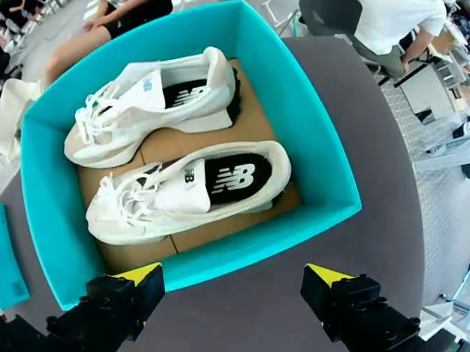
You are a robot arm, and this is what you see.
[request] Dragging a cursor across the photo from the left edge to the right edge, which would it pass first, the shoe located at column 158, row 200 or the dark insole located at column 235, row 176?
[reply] The shoe.
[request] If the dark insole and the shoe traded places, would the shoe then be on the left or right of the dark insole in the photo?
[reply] Right.
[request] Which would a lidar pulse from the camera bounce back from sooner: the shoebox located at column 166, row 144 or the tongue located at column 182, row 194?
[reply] The tongue.
